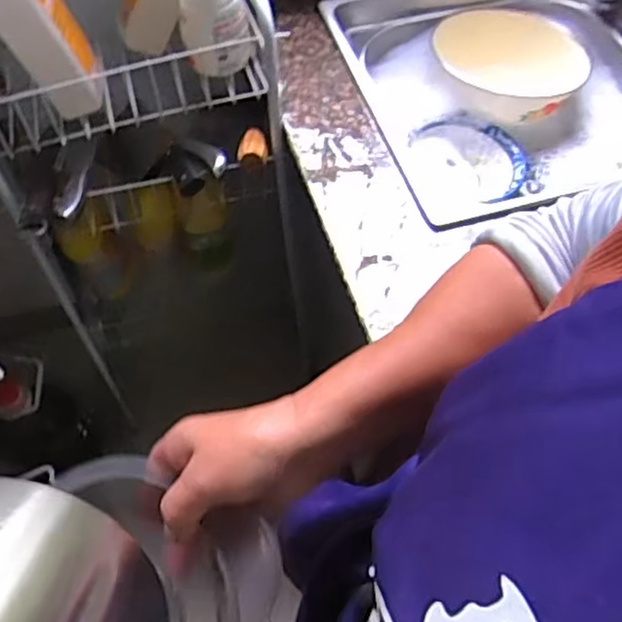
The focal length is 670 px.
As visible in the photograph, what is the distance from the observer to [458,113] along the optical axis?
864 mm

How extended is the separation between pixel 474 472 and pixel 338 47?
724mm

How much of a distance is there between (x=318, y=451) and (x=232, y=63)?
21.85 inches

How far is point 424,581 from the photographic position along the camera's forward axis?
24.0cm

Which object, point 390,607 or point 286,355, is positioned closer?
point 390,607

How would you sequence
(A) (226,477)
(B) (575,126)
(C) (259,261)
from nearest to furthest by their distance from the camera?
(A) (226,477)
(B) (575,126)
(C) (259,261)

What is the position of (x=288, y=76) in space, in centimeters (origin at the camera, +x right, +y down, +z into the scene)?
(-2.9, -29.4, 82.5)

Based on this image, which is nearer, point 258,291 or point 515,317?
point 515,317

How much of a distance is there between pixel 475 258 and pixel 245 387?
85.6 centimetres

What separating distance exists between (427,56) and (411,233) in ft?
1.098

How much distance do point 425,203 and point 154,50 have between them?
39.0 cm

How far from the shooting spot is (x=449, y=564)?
0.766ft

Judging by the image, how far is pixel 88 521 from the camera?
0.306 m

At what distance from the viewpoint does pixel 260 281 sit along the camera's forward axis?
42.82 inches

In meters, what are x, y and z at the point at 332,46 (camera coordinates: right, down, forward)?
(0.028, -0.343, 0.857)

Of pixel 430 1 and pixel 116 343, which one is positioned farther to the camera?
pixel 116 343

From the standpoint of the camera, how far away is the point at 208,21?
2.359 feet

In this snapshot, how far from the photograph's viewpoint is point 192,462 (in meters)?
0.363

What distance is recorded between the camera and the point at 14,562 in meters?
0.285

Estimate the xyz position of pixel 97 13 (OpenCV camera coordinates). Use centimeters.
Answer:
(-28.4, -39.6, 86.2)

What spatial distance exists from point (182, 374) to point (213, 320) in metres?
0.139

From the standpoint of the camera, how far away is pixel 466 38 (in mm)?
925

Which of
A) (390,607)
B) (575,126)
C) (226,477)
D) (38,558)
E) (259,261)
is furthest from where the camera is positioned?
(259,261)
